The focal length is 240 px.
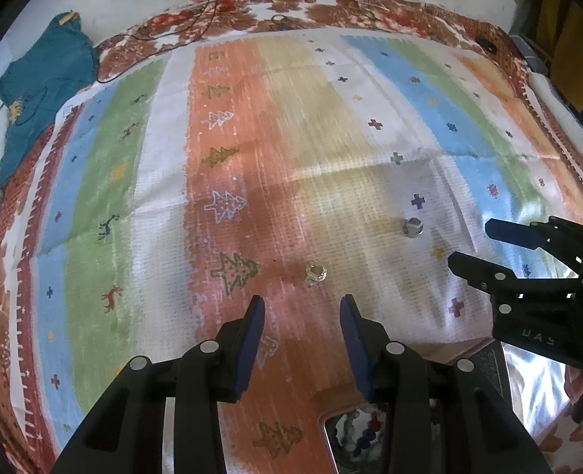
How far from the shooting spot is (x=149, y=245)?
0.691 feet

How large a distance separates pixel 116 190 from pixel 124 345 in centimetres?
18.0

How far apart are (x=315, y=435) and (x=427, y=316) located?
0.144 meters

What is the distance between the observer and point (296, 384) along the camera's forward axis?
16.8cm

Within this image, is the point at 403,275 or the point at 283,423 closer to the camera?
the point at 283,423

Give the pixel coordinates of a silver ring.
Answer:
[412, 226]

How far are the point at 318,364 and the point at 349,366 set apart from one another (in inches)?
1.06

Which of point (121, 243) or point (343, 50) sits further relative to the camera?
point (343, 50)

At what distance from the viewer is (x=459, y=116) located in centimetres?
29.5

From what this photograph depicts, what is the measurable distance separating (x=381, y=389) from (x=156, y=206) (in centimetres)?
25.0

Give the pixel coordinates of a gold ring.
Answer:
[315, 272]

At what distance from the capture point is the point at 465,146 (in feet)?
0.873

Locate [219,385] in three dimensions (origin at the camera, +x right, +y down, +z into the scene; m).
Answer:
(-0.024, 0.047, 0.065)

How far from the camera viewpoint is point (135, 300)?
0.190m

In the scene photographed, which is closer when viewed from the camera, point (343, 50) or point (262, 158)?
point (262, 158)

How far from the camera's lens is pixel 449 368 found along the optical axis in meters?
0.063

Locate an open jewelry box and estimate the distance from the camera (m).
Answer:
(353,441), 0.144 m

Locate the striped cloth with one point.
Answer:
(337, 113)

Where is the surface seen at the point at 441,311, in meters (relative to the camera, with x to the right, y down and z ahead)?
(0.140, 0.069, 0.188)

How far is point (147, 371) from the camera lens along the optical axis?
6.3 cm

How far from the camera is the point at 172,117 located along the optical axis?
0.281 meters
